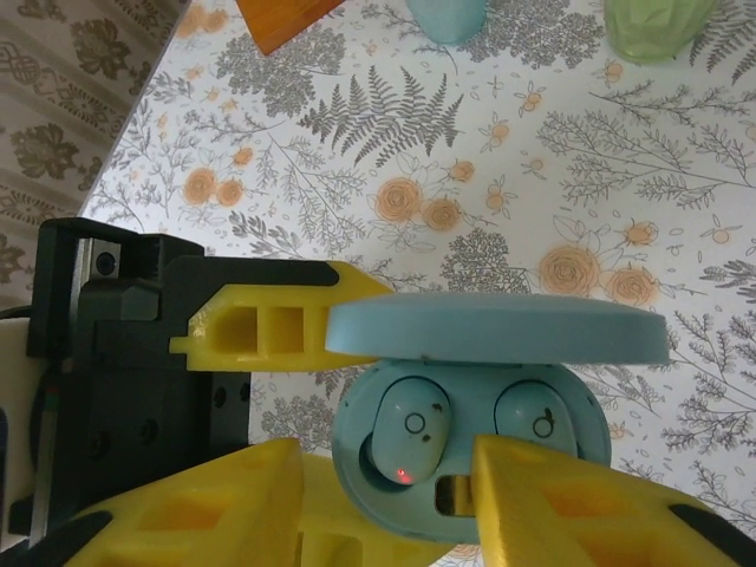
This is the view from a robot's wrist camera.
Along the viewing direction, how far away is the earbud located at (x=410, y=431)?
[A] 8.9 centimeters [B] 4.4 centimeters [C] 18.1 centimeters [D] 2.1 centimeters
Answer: A
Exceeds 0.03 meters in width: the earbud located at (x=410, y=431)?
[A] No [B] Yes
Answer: A
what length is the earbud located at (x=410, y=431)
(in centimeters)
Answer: 2.1 centimeters.
